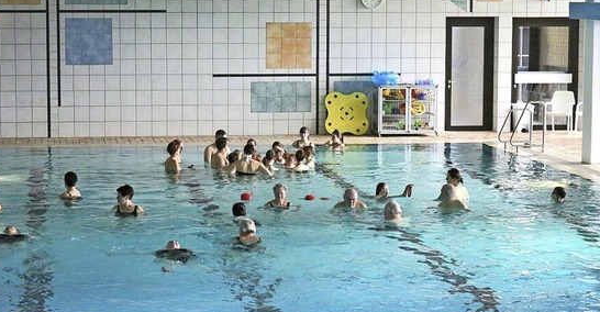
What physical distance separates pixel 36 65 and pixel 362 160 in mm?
6847

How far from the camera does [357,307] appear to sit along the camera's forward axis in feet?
31.8

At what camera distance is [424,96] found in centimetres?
2309

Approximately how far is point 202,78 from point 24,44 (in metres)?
3.43

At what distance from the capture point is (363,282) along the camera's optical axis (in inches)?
417

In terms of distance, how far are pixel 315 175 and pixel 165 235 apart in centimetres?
513

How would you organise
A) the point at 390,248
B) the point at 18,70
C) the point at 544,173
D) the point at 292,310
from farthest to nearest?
the point at 18,70 → the point at 544,173 → the point at 390,248 → the point at 292,310

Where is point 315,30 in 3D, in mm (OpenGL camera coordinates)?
(313, 2469, -22802)

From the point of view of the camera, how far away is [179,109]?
893 inches

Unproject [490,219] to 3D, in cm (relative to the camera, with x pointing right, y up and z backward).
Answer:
(229, -76, -1395)

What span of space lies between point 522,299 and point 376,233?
3290 millimetres

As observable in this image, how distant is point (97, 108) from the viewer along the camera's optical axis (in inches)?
882

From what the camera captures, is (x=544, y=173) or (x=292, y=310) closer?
(x=292, y=310)

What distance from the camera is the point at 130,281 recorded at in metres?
10.6

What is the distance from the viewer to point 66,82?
22.2 m

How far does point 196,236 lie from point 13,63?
34.3 feet

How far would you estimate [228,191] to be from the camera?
1605 cm

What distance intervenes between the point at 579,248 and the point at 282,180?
5935 millimetres

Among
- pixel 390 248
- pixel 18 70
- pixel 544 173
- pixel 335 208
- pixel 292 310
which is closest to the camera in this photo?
pixel 292 310

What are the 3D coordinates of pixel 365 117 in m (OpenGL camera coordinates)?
(1.30, 0.78, -23.14)

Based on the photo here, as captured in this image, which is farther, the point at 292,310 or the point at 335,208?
the point at 335,208

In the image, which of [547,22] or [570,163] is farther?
[547,22]

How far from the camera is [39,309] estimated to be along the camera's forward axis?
9578mm
